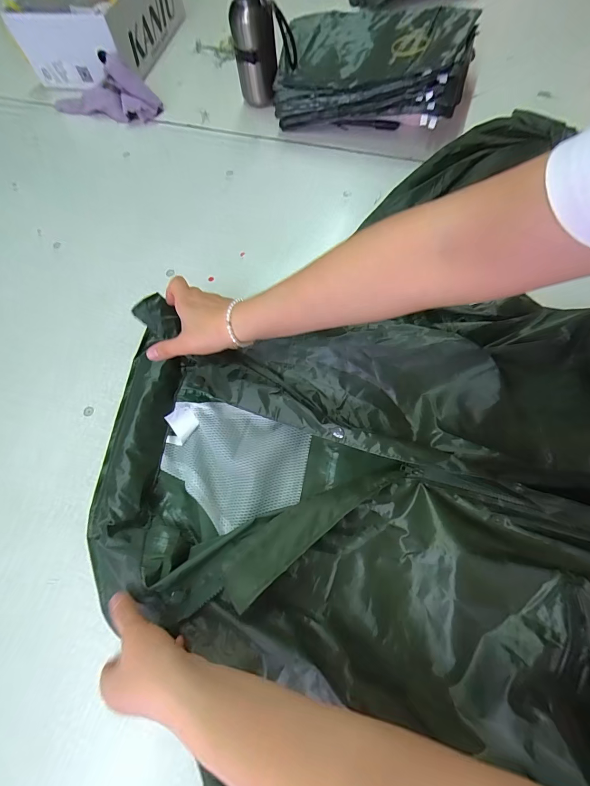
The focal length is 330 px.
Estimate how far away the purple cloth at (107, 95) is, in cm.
68.9
